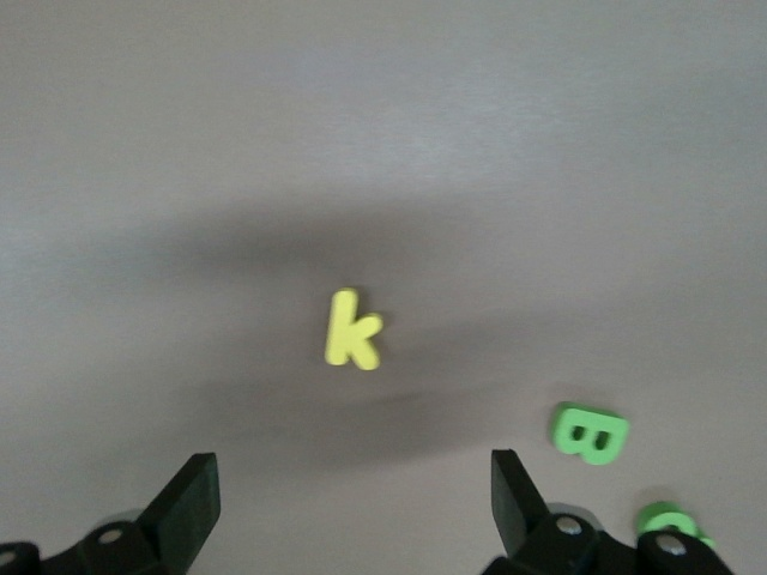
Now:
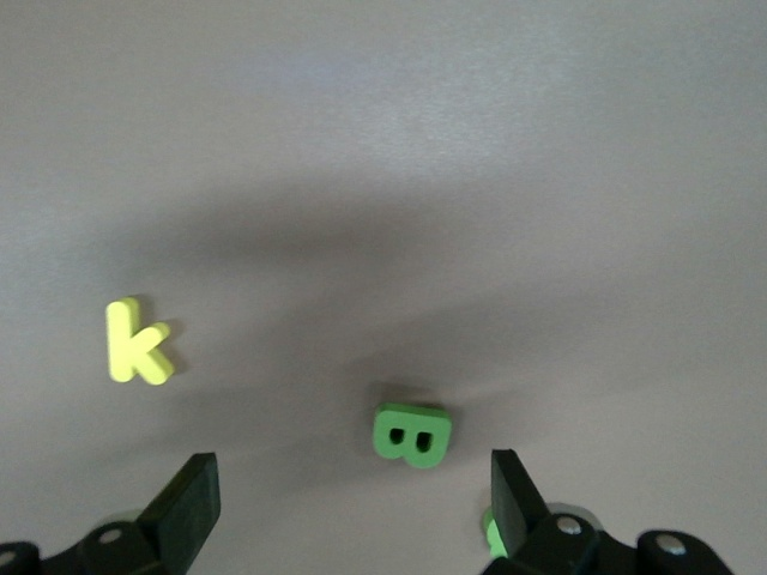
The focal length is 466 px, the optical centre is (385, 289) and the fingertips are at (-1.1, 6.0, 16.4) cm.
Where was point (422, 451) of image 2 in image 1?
[598, 448]
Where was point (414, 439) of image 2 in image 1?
[592, 437]
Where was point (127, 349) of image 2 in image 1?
[347, 335]
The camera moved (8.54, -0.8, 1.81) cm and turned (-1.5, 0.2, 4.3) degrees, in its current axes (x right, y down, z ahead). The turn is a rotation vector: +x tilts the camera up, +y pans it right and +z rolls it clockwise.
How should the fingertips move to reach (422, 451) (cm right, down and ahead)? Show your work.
Match in image 1: (598, 448)
Lens distortion: small
Corrected for the turn = (598, 448) rotated by (1.5, -0.2, -4.3) degrees = (605, 418)
Disparity in x = 605 - 422 = 183 px
Pixels from centre = 605 - 385 = 220 px
Depth = (focal length × move right - pixels from centre × move ahead) / disparity = (466 × 8.54 - 220 × 1.81) / 183 = (3979.64 - 398.2) / 183 = 3581.44 / 183 = 19.6 cm
Right of the camera = (x - centre x) × depth / focal length = (422 - 385) × 19.6 / 466 = 1.6 cm
Down from the camera = (y - centre y) × depth / focal length = (451 - 289) × 19.6 / 466 = 6.8 cm
From the fingertips = (right, down, depth) - fingertips = (1.6, 6.8, 19.6) - (-1.1, 6.0, 16.4) = (2.7, 0.8, 3.2) cm
Between the fingers? no
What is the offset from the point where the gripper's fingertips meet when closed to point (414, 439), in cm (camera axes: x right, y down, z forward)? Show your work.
Match in image 1: (592, 437)
Lens distortion: small
Corrected for the turn = (592, 437) rotated by (1.5, -0.2, -4.3) degrees = (598, 408)
Disparity in x = 598 - 414 = 184 px
Pixels from centre = 598 - 385 = 213 px
Depth = (focal length × move right - pixels from centre × move ahead) / disparity = (466 × 8.54 - 213 × 1.81) / 184 = (3979.64 - 385.53) / 184 = 3594.11 / 184 = 19.5 cm
Right of the camera = (x - centre x) × depth / focal length = (414 - 385) × 19.5 / 466 = 1.2 cm
Down from the camera = (y - centre y) × depth / focal length = (439 - 289) × 19.5 / 466 = 6.3 cm
From the fingertips = (right, down, depth) - fingertips = (1.2, 6.3, 19.5) - (-1.1, 6.0, 16.4) = (2.3, 0.3, 3.1) cm
Between the fingers? no
